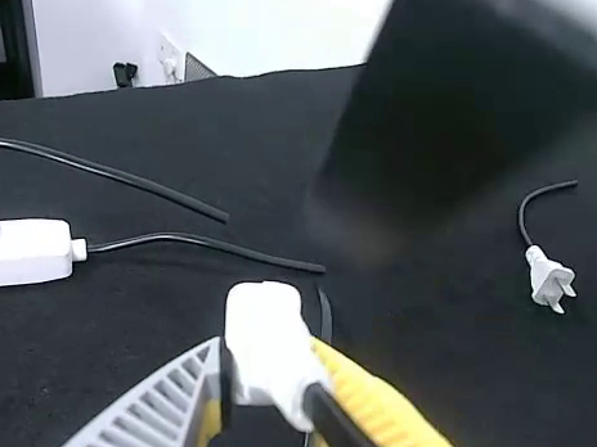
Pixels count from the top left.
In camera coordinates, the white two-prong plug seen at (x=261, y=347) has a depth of 123 millimeters.
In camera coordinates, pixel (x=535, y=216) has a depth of 411 millimeters.
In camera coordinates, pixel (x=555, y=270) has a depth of 322 millimeters.
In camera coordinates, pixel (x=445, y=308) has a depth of 320 millimeters.
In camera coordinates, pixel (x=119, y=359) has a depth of 256 millimeters.
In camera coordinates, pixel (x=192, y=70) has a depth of 1299 millimeters.
